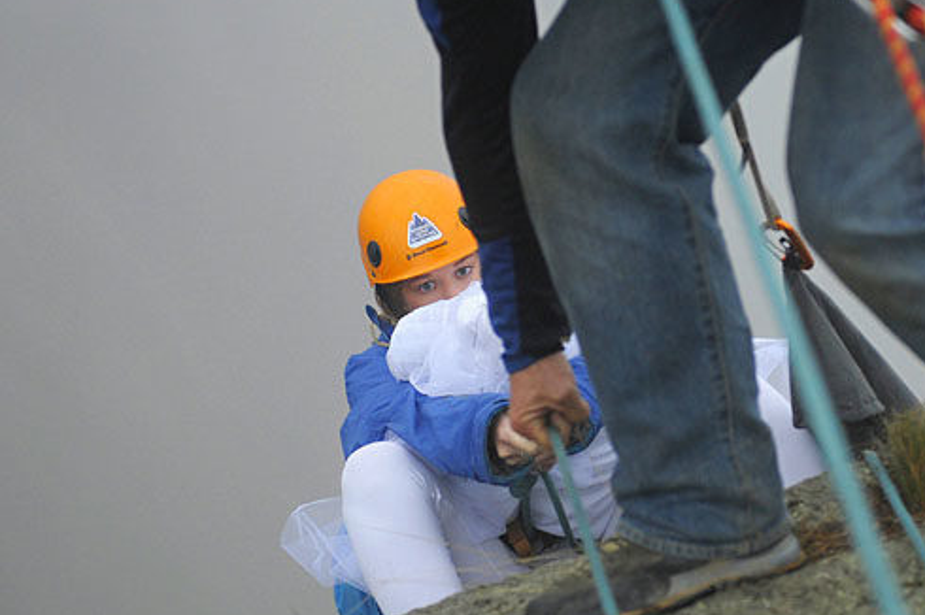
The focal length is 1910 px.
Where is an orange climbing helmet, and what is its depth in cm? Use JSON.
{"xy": [412, 227], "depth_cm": 326.4}
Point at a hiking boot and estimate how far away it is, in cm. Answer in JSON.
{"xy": [648, 585], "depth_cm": 188.2}
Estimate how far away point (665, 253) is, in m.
1.806
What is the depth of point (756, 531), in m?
1.903
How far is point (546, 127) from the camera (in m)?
1.795
